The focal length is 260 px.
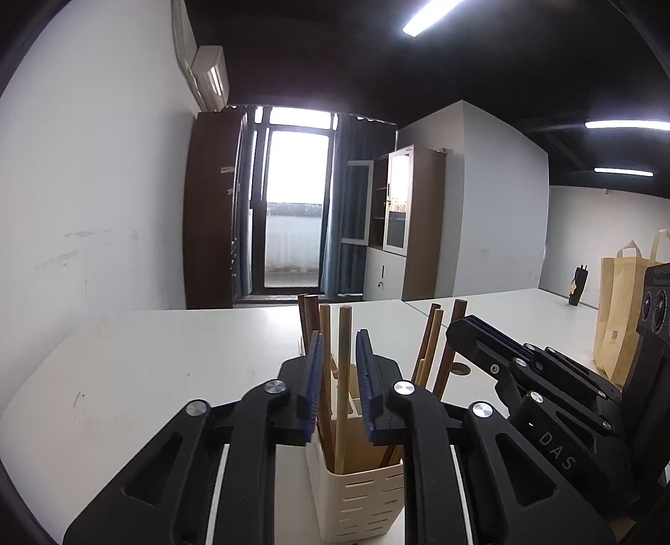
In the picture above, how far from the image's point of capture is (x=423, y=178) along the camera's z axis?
2.194 m

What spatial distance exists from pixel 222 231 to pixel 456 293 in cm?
219.3

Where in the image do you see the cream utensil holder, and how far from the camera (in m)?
[356,495], 0.131 m

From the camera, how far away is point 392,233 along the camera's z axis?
2.533m

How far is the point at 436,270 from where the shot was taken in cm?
245.4

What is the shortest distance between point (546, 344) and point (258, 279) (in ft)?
10.332

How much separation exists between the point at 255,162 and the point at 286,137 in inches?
20.63

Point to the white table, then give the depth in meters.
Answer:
(168, 369), 0.426 meters

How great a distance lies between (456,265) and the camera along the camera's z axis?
86.91 inches

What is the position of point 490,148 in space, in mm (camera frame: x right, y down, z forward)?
(1518, -1280, 2017)

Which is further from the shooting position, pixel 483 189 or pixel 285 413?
pixel 483 189

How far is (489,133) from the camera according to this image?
1.977m

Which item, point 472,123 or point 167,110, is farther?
point 472,123

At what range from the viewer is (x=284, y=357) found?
549mm

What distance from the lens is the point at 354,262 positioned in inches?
127.02

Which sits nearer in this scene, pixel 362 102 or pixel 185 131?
pixel 185 131

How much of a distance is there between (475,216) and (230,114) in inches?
93.94

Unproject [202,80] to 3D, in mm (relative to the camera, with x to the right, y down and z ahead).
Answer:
(-1060, -1516, 1333)

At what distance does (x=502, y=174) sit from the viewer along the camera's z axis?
83.51 inches

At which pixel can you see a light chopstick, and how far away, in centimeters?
[344, 377], 14.8 centimeters
